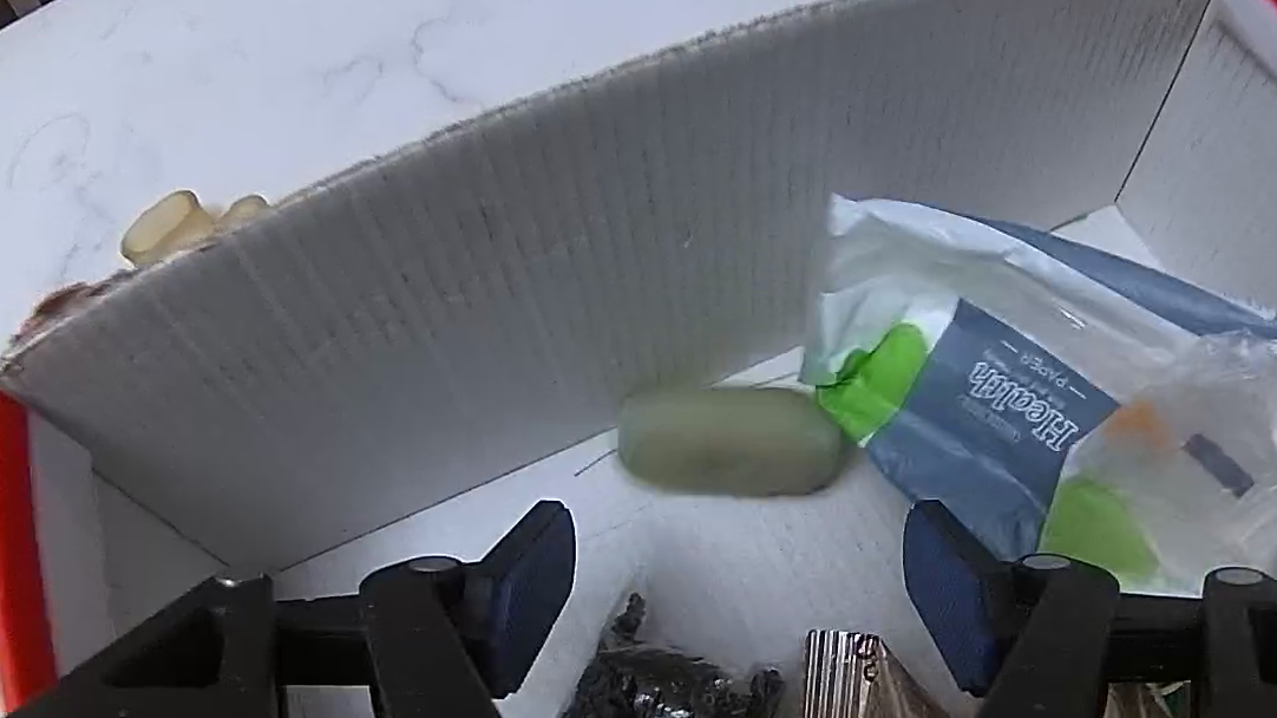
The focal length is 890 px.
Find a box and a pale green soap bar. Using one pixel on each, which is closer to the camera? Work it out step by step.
Box: pixel (366, 377), depth: about 16.0 cm
Pale green soap bar: pixel (733, 441), depth: about 20.1 cm
Comparison: 16.0 < 20.1
Answer: box
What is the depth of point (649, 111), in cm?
14.6
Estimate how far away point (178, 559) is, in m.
0.156
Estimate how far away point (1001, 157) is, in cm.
21.1
